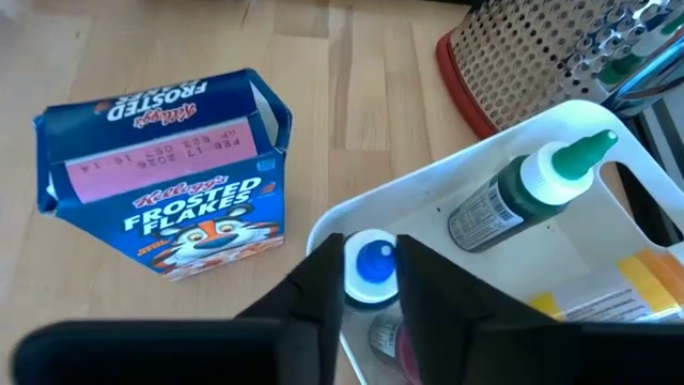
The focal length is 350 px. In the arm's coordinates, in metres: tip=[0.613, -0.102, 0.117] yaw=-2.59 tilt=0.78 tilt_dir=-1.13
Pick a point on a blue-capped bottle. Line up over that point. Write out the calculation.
Blue-capped bottle: at (373, 263)
Going straight down, the gripper lands at: (366, 258)
Offset right in the picture ≈ 0.003 m
Offset up in the picture ≈ -0.002 m
Picture right, in the arm's axes = (cos(yaw), sin(yaw)) = (cos(-2.59), sin(-2.59)) = (-0.852, -0.524)
Picture up, in the arm's axes = (-sin(yaw), cos(yaw)) = (0.524, -0.852)
Move = offset right · picture right + offset up · picture up = 0.003 · (-0.852, -0.524) + (-0.002) · (0.524, -0.852) = (-0.004, 0.000) m
Goal = tip + move = (0.613, -0.102) + (-0.004, 0.000) = (0.609, -0.102) m
Length of the move = √((-0.004)² + 0.000²) = 0.004 m
Lined up to begin with (within 0.02 m)? 0.004 < 0.02, so yes
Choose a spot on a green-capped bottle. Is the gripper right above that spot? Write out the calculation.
Green-capped bottle: at (530, 193)
Going straight down, the gripper lands at: (366, 258)
Offset right in the picture ≈ 0.087 m
Offset up in the picture ≈ 0.040 m
Picture right, in the arm's axes = (cos(yaw), sin(yaw)) = (cos(-2.59), sin(-2.59)) = (-0.852, -0.524)
Picture up, in the arm's axes = (-sin(yaw), cos(yaw)) = (0.524, -0.852)
Move = offset right · picture right + offset up · picture up = 0.087 · (-0.852, -0.524) + 0.040 · (0.524, -0.852) = (-0.053, -0.080) m
Goal = tip + move = (0.613, -0.102) + (-0.053, -0.080) = (0.560, -0.182) m
Length of the move = √((-0.053)² + (-0.080)²) = 0.096 m
Lined up (within 0.02 m)? 0.096 ≥ 0.02, so no
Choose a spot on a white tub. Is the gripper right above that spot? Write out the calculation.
White tub: at (513, 139)
Going straight down, the gripper lands at: (366, 258)
Offset right in the picture ≈ 0.093 m
Offset up in the picture ≈ 0.078 m
Picture right, in the arm's axes = (cos(yaw), sin(yaw)) = (cos(-2.59), sin(-2.59)) = (-0.852, -0.524)
Picture up, in the arm's axes = (-sin(yaw), cos(yaw)) = (0.524, -0.852)
Move = offset right · picture right + offset up · picture up = 0.093 · (-0.852, -0.524) + 0.078 · (0.524, -0.852) = (-0.038, -0.115) m
Goal = tip + move = (0.613, -0.102) + (-0.038, -0.115) = (0.575, -0.217) m
Length of the move = √((-0.038)² + (-0.115)²) = 0.121 m
Lined up (within 0.02 m)? 0.121 ≥ 0.02, so no
